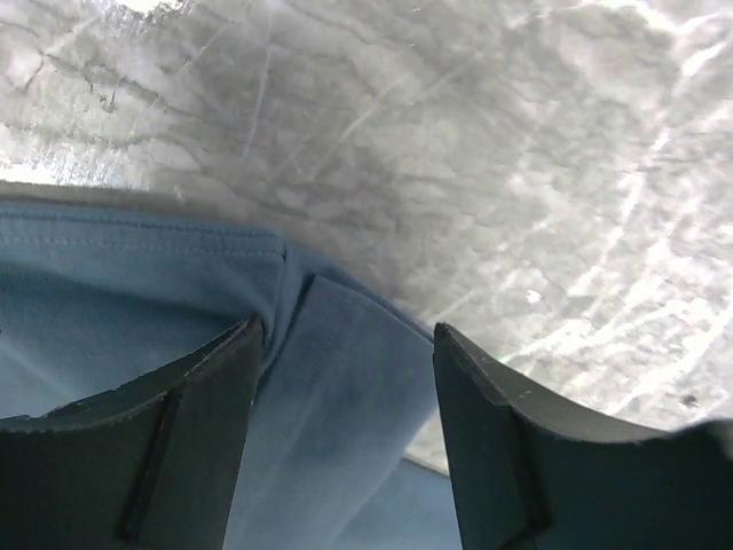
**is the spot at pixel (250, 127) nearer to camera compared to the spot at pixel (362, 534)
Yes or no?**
yes

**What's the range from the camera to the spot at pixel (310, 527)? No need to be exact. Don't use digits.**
twenty-three centimetres

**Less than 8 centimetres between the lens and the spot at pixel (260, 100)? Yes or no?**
no

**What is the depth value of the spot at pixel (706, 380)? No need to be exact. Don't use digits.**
twenty-nine centimetres

